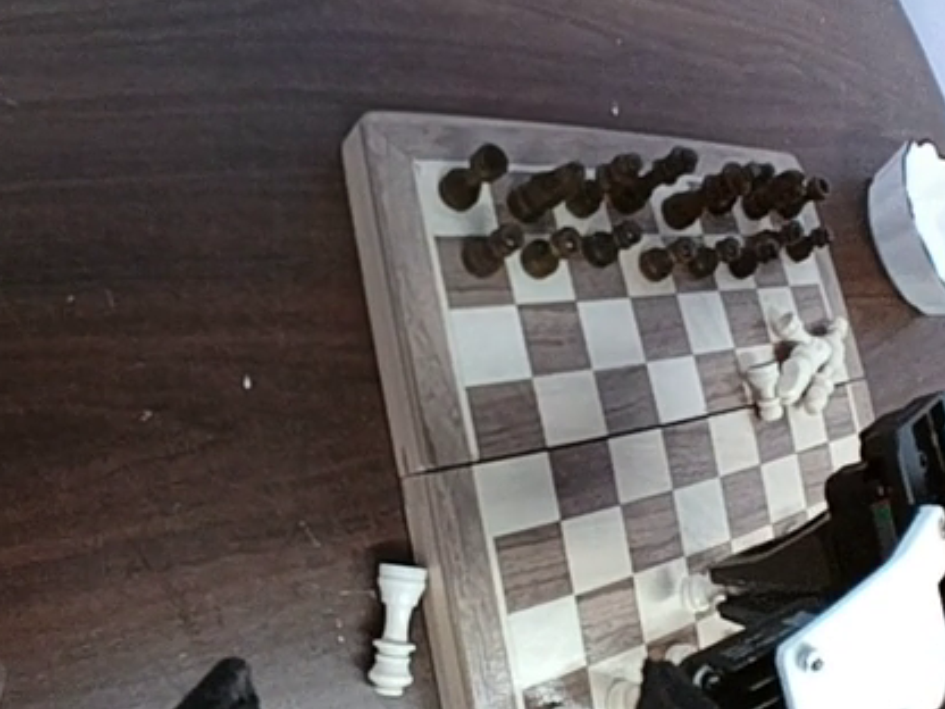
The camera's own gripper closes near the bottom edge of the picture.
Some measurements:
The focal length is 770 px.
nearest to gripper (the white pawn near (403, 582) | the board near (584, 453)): The white pawn
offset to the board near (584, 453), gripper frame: Right: 5.4 cm, down: 9.0 cm and forward: 18.4 cm
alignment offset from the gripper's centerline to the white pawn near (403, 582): Left: 1.6 cm and down: 11.1 cm
